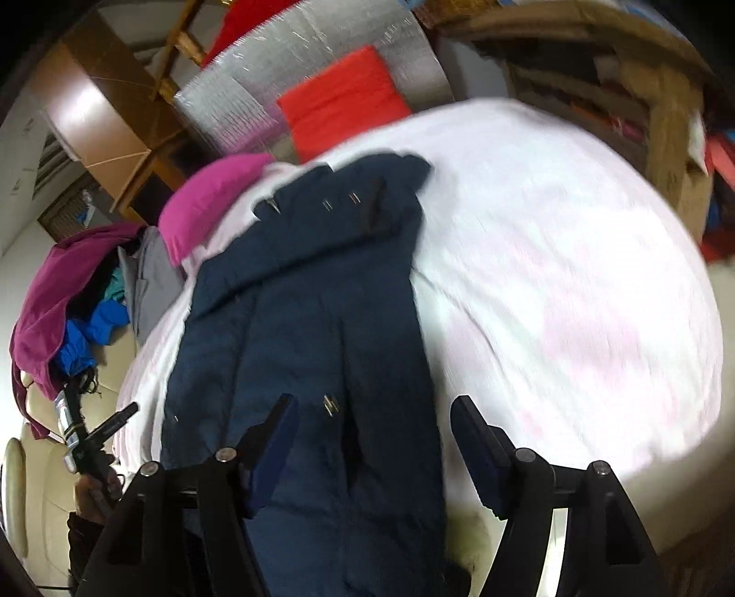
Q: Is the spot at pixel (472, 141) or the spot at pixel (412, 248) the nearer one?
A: spot at pixel (412, 248)
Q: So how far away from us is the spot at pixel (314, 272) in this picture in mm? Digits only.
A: 325
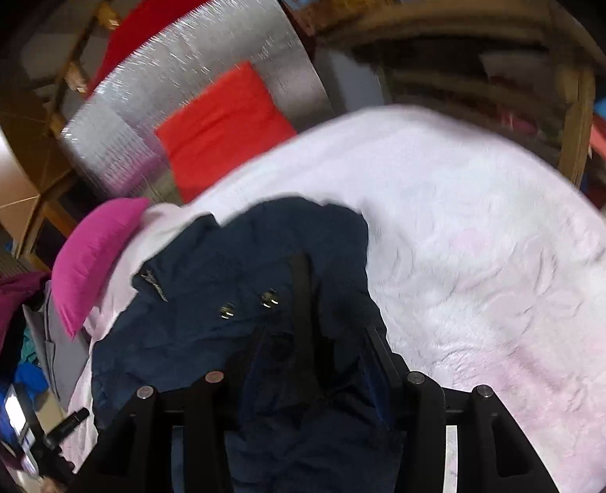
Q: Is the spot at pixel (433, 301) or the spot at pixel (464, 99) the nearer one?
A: spot at pixel (433, 301)
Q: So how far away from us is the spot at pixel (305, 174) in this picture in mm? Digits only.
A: 379
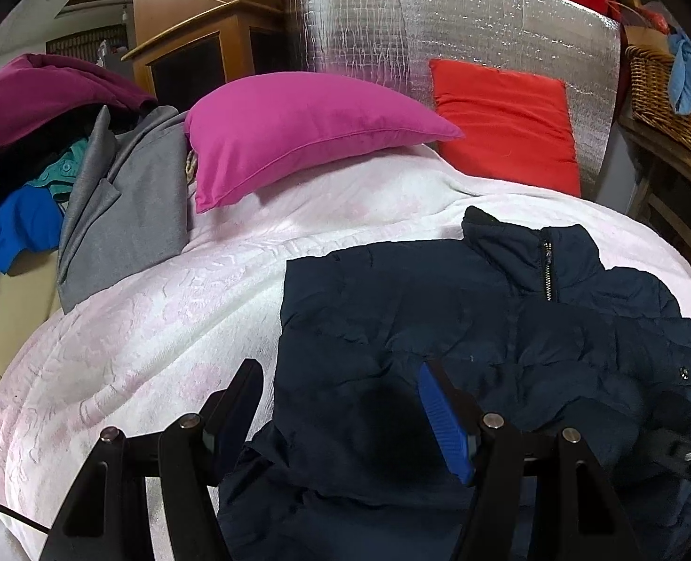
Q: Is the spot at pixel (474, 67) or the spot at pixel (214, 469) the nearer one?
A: spot at pixel (214, 469)
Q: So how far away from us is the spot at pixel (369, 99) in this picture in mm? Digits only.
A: 336
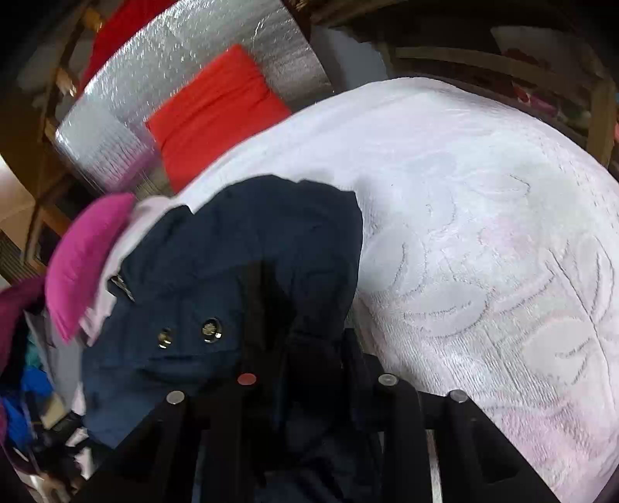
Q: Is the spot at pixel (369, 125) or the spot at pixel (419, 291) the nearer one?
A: spot at pixel (419, 291)
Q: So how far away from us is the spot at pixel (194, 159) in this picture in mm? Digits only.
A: 512
